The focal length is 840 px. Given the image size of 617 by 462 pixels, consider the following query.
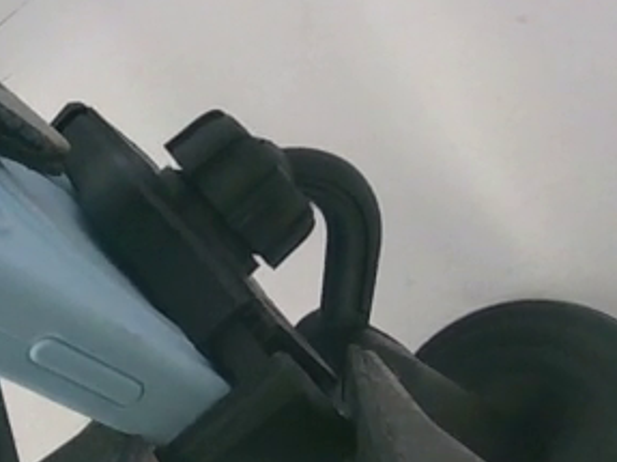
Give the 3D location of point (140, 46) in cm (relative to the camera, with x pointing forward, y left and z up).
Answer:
(45.3, 9.1, 9.9)

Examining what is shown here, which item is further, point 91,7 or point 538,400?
point 91,7

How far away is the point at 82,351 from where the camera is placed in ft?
0.316

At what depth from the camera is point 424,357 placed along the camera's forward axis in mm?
316

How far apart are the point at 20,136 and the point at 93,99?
0.358 meters

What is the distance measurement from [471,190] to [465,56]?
62 millimetres

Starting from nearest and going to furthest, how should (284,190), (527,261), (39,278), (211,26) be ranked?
(39,278) → (284,190) → (527,261) → (211,26)

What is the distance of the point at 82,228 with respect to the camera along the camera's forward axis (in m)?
0.118

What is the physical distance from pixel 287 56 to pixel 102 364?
32.4 cm

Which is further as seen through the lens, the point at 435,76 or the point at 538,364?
the point at 435,76

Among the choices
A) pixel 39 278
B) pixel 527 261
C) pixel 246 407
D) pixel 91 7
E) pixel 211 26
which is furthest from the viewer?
pixel 91 7

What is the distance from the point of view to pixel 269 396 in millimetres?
113

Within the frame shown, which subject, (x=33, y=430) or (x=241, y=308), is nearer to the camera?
(x=241, y=308)

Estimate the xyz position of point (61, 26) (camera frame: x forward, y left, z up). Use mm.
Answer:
(488, 144, 119)

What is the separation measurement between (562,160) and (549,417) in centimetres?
10.3

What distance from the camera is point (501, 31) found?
0.362m

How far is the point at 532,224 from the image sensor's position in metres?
0.327

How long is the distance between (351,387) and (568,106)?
236mm

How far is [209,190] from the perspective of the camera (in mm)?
128

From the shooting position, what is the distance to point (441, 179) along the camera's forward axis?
0.350 metres

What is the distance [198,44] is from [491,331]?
8.71 inches

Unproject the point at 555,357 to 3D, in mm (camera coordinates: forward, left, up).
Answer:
(293, -86, -44)

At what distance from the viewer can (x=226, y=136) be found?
0.131 metres
